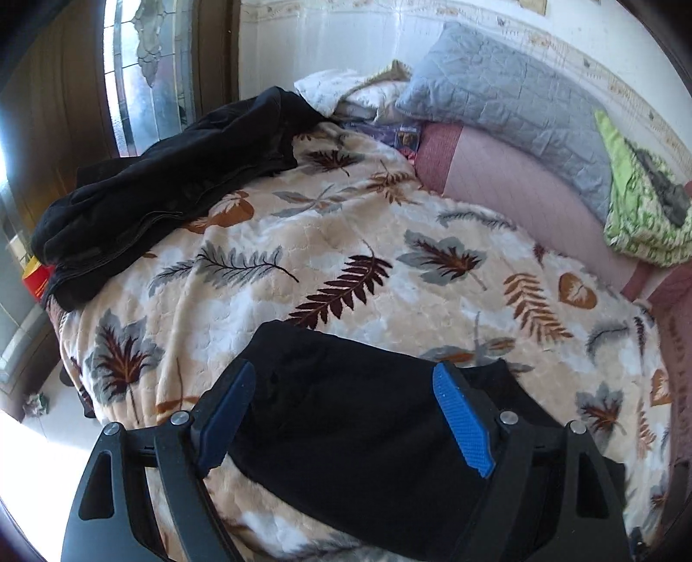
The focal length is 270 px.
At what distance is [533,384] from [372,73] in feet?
2.608

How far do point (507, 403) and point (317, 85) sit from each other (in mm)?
819

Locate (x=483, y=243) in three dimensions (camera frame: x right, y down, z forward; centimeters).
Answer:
(26.4, -8.8, 45.3)

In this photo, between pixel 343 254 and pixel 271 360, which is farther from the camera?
pixel 343 254

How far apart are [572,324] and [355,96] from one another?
2.337ft

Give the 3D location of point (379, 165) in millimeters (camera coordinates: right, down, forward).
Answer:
(81, -290, 572)

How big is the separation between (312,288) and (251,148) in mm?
332

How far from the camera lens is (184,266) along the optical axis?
32.8cm

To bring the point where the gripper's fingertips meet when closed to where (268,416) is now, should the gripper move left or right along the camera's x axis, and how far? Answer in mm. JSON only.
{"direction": "left", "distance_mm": 68}

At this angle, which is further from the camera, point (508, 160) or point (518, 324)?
point (508, 160)

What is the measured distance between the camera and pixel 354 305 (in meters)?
0.328

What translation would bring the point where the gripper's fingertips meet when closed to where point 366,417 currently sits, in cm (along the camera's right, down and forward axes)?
(2.1, 8.3, 9.5)

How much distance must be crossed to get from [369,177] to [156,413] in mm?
555

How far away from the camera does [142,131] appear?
2.083ft

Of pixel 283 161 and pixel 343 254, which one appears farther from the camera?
pixel 283 161

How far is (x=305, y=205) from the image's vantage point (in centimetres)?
44.9

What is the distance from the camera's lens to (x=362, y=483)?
0.628ft

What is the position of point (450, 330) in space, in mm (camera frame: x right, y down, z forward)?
(136, 53, 319)

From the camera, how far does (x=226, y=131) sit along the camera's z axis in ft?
1.208

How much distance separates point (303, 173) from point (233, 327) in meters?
0.393

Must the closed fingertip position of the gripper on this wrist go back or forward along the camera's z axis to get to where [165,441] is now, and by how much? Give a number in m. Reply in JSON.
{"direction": "back", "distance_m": 0.074}

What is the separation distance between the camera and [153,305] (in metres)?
0.275

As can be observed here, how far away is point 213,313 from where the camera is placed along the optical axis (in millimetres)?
285

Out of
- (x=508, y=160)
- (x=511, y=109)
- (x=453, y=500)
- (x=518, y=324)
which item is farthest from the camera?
(x=508, y=160)

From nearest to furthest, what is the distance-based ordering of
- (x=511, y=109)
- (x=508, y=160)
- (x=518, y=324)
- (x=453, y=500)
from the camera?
(x=453, y=500)
(x=518, y=324)
(x=511, y=109)
(x=508, y=160)

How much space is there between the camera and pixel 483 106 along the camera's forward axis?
43.7 centimetres

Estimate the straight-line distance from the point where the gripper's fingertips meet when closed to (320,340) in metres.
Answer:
0.119
